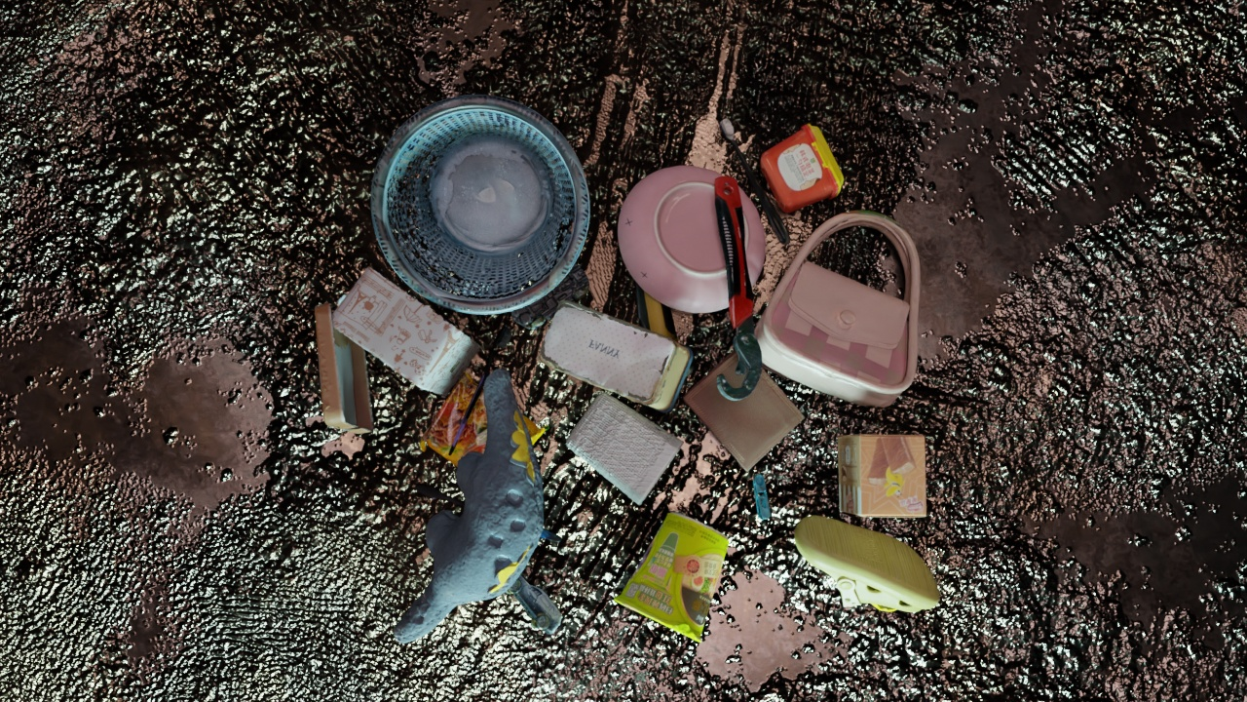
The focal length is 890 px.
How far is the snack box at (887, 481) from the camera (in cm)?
106.6
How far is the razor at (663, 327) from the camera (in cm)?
109.9
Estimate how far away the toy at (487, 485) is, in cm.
102.7
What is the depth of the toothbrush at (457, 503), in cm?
109.0
